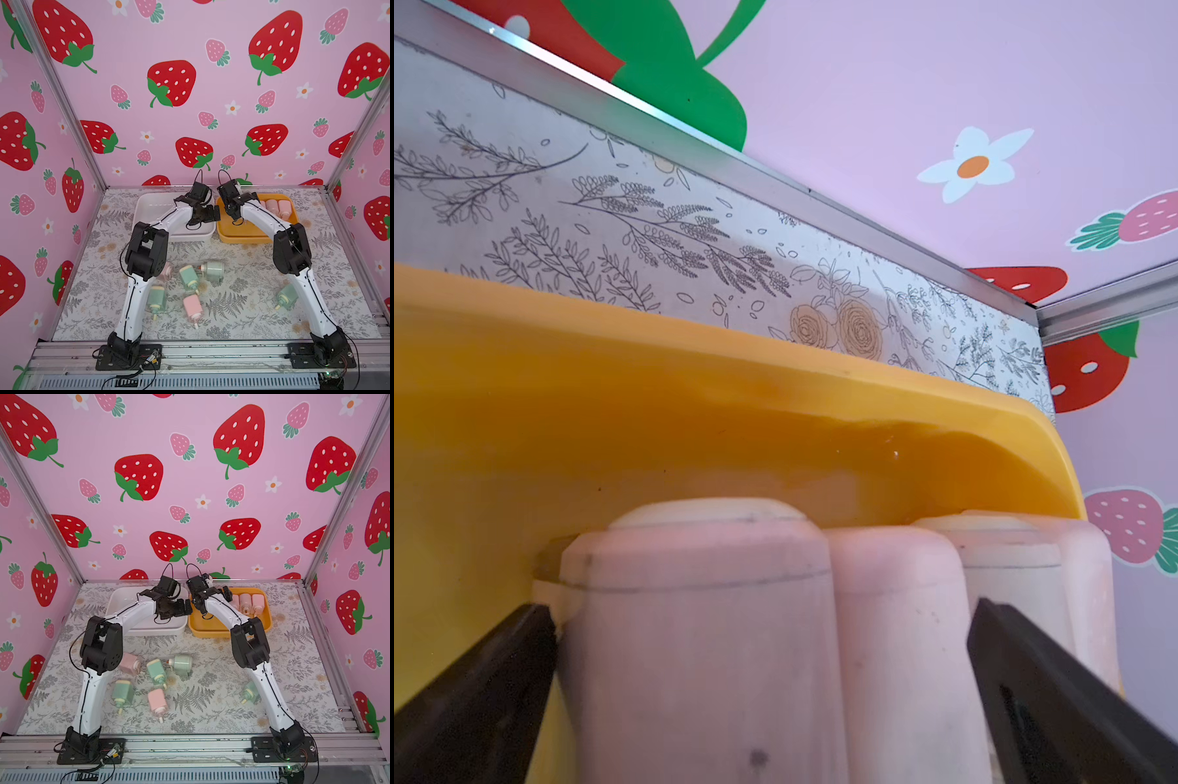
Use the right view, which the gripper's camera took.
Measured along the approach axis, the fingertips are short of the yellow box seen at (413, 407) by 1.2 inches.
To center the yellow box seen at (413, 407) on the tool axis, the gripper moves 3.4 inches left and 1.4 inches up.
